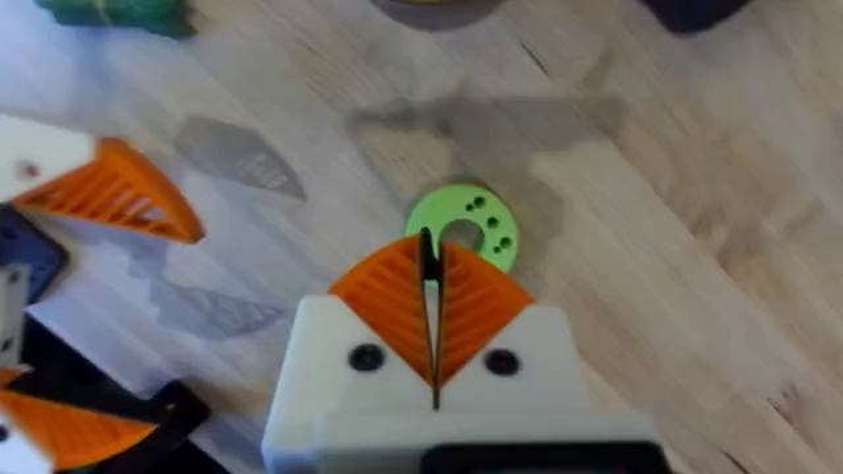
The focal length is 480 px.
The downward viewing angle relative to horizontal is 75 deg.
